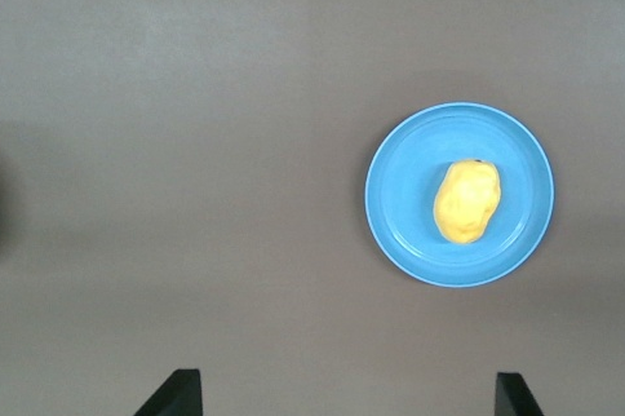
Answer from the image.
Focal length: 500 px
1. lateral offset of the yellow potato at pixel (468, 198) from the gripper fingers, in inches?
3.7 inches right
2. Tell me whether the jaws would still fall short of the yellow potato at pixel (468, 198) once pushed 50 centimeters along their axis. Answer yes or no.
No
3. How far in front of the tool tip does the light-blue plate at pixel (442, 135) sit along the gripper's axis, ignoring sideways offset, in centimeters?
About 38.0 centimeters
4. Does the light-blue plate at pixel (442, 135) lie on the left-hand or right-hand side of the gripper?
Right
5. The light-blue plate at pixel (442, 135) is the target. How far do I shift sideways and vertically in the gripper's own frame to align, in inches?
2.9 inches right / 3.4 inches up
